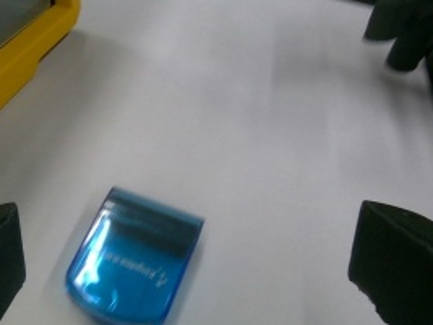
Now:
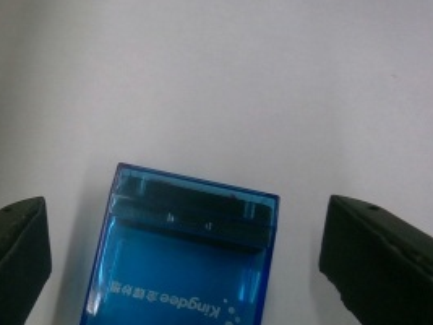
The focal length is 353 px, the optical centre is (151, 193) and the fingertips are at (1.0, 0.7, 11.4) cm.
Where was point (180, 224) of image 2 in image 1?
[141, 225]
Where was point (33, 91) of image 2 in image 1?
[68, 146]
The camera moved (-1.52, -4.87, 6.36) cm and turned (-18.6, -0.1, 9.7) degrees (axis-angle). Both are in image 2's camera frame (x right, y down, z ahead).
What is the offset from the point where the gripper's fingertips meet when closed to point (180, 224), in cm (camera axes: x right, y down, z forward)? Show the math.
Match in image 1: (141, 225)
Lens distortion: small
Without the rotation = (141, 225) rotated by (18.6, 0.1, -9.7) degrees = (137, 111)
Shift in y = 111 − 224 = -113 px
Pixels from centre = 111 − 193 = -82 px
Depth = (focal length × move down − pixels from centre × move ahead) ÷ shift = (353 × (-4.87) − (-82) × 6.36) ÷ (-113) = (-1719.11 − (-521.52)) ÷ (-113) = -1197.59 ÷ (-113) = 10.6 cm
Right of the camera = (x − centre x) × depth ÷ focal length = (180 − 151) × 10.6 ÷ 353 = 0.9 cm
Down from the camera = (y − centre y) × depth ÷ focal length = (224 − 193) × 10.6 ÷ 353 = 0.9 cm
From the fingertips = (right, down, depth) − fingertips = (0.9, 0.9, 10.6) − (1.0, 0.7, 11.4) = (-0.1, 0.2, -0.8) cm
Between the fingers? yes
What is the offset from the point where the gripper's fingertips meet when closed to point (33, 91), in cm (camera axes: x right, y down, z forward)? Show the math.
Match in image 1: (68, 146)
Lens distortion: small
Without the rotation = (68, 146) rotated by (18.6, 0.1, -9.7) degrees = (43, 37)
Shift in y = 37 − 91 = -54 px
Pixels from centre = 37 − 193 = -156 px
Depth = (focal length × move down − pixels from centre × move ahead) ÷ shift = (353 × (-4.87) − (-156) × 6.36) ÷ (-54) = (-1719.11 − (-992.16)) ÷ (-54) = -726.95 ÷ (-54) = 13.5 cm
Right of the camera = (x − centre x) × depth ÷ focal length = (33 − 151) × 13.5 ÷ 353 = -4.5 cm
Down from the camera = (y − centre y) × depth ÷ focal length = (91 − 193) × 13.5 ÷ 353 = -3.9 cm
From the fingertips = (right, down, depth) − fingertips = (-4.5, -3.9, 13.5) − (1.0, 0.7, 11.4) = (-5.5, -4.6, 2.1) cm
Between the fingers? no
